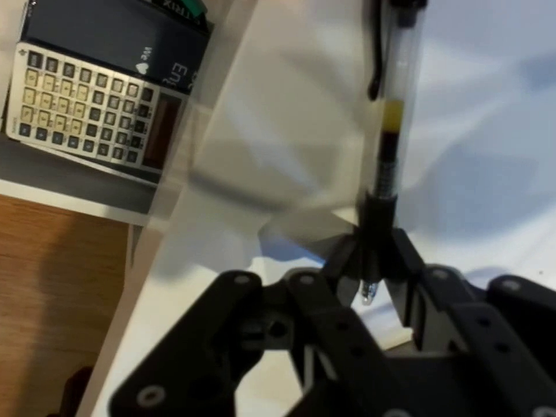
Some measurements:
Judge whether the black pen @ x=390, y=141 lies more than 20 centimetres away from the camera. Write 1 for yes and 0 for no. 0
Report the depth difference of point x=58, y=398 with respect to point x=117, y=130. 88.2 centimetres
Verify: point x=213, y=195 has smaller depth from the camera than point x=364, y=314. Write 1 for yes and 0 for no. 0
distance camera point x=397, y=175 14.2 centimetres
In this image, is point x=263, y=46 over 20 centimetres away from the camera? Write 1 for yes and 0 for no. 0
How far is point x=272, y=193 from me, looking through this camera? 14.5 centimetres
